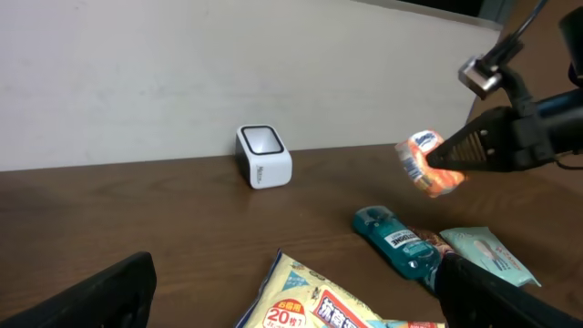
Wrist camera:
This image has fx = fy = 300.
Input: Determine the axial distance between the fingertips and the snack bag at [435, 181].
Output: 218 mm more.
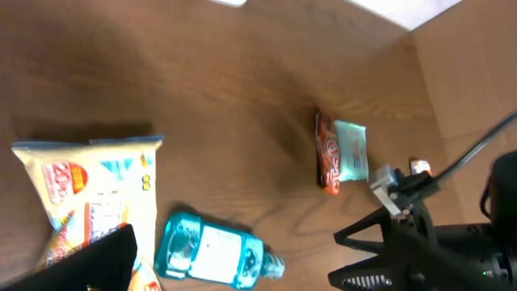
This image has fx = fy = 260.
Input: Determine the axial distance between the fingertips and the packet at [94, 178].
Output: 145 mm more.
